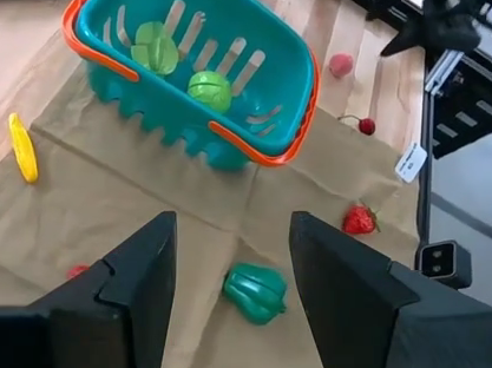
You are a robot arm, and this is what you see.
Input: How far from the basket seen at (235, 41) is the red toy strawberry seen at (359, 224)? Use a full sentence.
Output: distance from the red toy strawberry seen at (359, 224) to the basket seen at (235, 41) is roughly 24.7 centimetres
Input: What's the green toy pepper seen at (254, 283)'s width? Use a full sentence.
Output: To fit around the green toy pepper seen at (254, 283), the fingers should spread 5.5 centimetres.
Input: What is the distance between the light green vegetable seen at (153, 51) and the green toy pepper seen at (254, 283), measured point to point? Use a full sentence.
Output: The segment joining the light green vegetable seen at (153, 51) and the green toy pepper seen at (254, 283) has a length of 24.8 centimetres.
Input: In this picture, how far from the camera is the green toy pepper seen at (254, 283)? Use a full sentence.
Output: Seen from the camera, the green toy pepper seen at (254, 283) lies at a depth of 33.9 centimetres.
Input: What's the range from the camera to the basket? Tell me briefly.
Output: The basket lies at roughly 43.0 centimetres from the camera.
